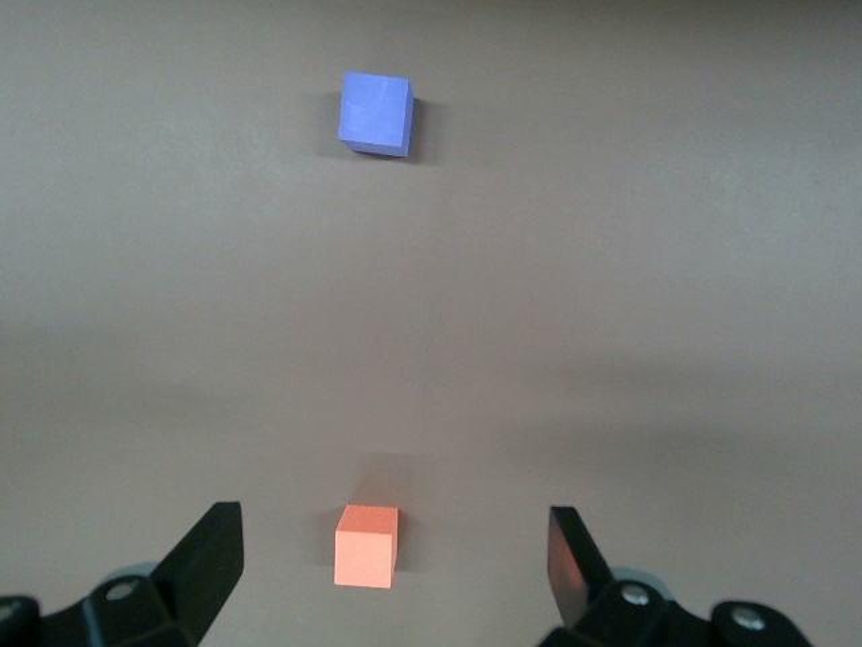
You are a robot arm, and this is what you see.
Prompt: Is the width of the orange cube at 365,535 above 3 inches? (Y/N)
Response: N

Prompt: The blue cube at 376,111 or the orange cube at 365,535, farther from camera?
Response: the orange cube

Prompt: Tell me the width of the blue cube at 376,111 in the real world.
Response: 2.5 inches

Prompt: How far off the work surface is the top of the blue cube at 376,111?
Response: 2.3 inches

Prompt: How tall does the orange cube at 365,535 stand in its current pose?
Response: 2.3 inches

